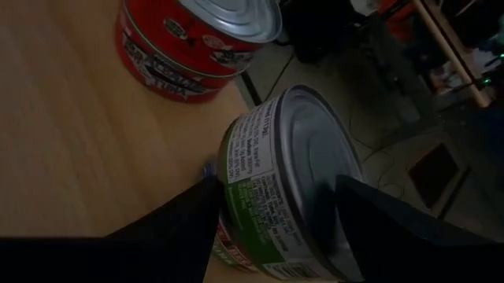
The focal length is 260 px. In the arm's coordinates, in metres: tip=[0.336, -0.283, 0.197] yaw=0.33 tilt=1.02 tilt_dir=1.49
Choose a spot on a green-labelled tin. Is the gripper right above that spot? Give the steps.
Green-labelled tin: pixel (295, 185)
Spot straight below the gripper: (279, 186)
Gap right in the picture: about -0.009 m (as if seen from straight overhead; perspective puts the point's pixel right of the landing spot)
Gap up in the picture: about -0.008 m
Picture right, in the arm's axes = (cos(yaw), sin(yaw)) = (cos(0.33), sin(0.33)) = (0.946, 0.324)
Picture up, in the arm's axes = (-sin(yaw), cos(yaw)) = (-0.324, 0.946)
Move = gap right * picture right + gap up * picture up = -0.009 * (0.946, 0.324) + (-0.008) * (-0.324, 0.946) = (-0.006, -0.010) m
Target = tip + move = (0.336, -0.283) + (-0.006, -0.010) = (0.330, -0.293) m
Length of the move = sqrt((-0.006)^2 + (-0.010)^2) = 0.012 m
Lined up (within 0.02 m)? 0.012 < 0.02, so yes
